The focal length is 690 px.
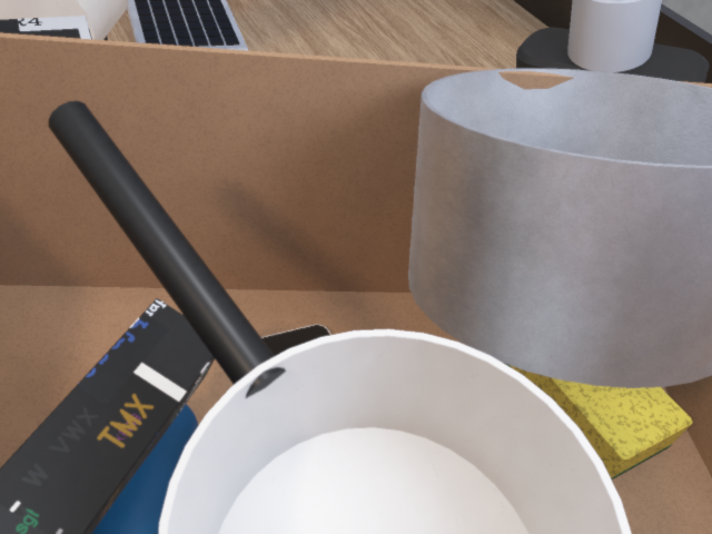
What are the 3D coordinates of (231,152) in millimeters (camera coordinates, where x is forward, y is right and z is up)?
(478, -86, 79)

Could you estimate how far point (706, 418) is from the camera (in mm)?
539

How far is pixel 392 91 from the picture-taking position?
0.461 m

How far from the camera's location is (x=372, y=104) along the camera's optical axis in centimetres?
46.5

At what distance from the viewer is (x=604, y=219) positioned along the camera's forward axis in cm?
31.1

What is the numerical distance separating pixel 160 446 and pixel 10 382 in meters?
0.171

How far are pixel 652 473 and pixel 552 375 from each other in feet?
0.755

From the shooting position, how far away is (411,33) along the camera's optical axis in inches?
37.87

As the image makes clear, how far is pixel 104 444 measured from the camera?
1.060ft

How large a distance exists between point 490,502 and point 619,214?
154 millimetres

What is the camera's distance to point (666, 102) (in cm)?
45.7

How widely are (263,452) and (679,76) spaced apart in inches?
17.33

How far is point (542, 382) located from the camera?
53.5 cm

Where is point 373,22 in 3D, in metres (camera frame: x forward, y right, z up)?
(0.967, 0.023, 0.339)

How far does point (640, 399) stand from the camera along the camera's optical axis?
1.716 ft

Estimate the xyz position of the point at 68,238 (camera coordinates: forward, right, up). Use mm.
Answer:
(514, -218, 22)
